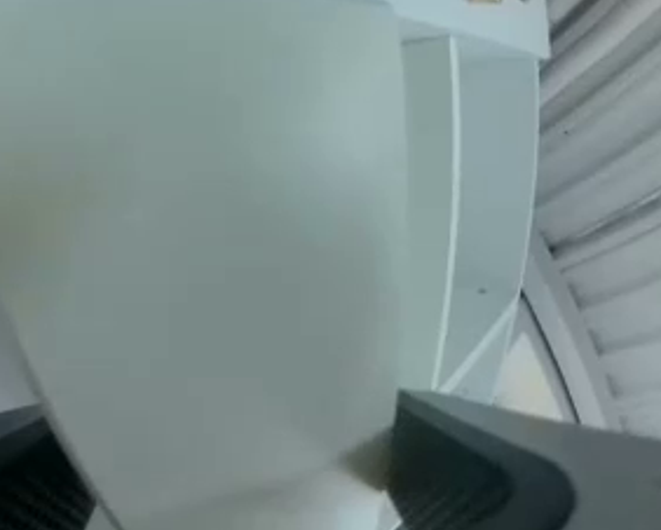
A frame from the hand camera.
### Distance, pixel column 425, row 19 to pixel column 523, row 399 (centimetres)?
about 163.4 cm

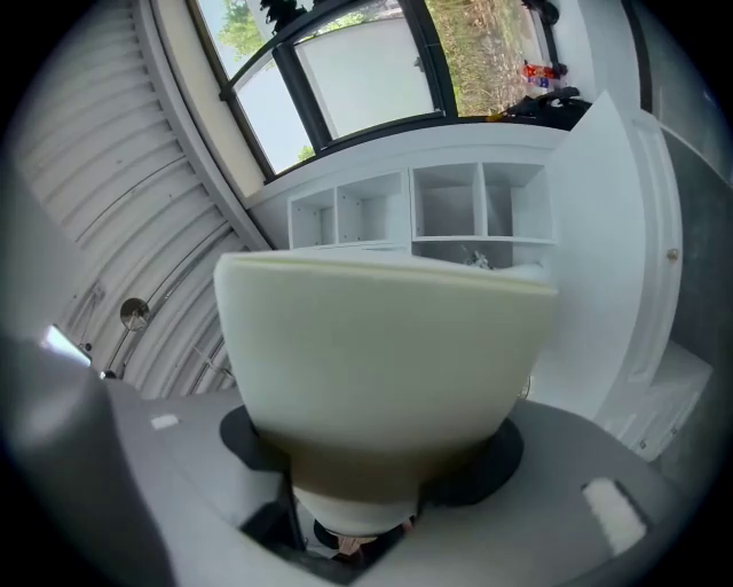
### Distance, pixel column 293, row 221 to pixel column 259, row 227 (centimetres)?
about 89.1 cm

